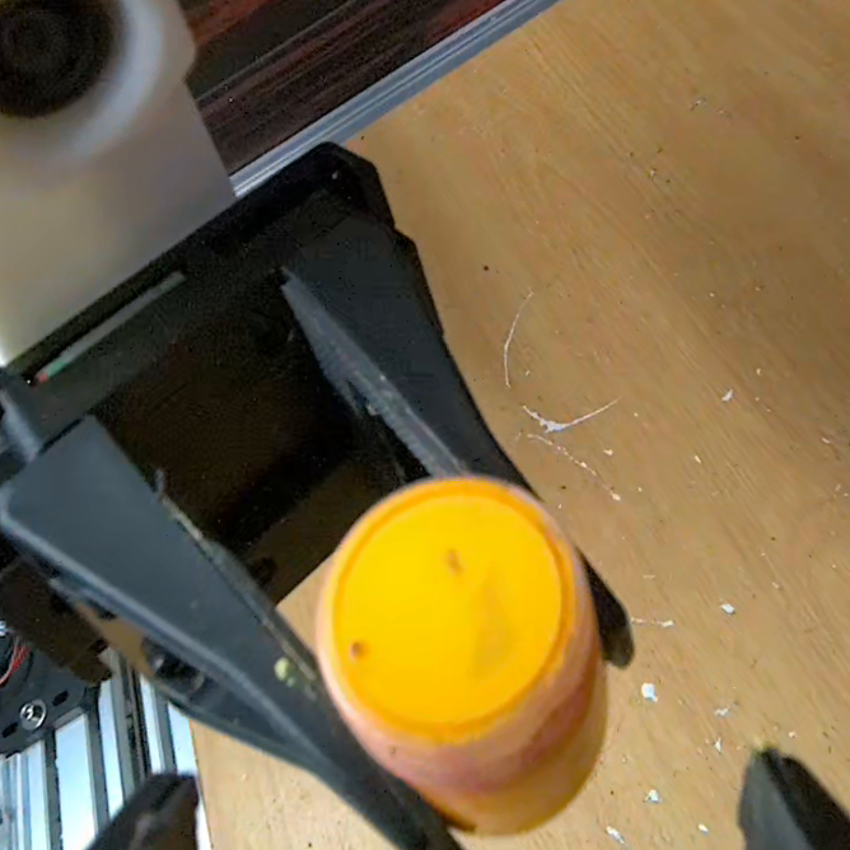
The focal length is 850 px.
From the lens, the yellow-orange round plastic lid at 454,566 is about 10.7 cm away.
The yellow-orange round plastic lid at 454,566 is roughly 3.1 cm across.
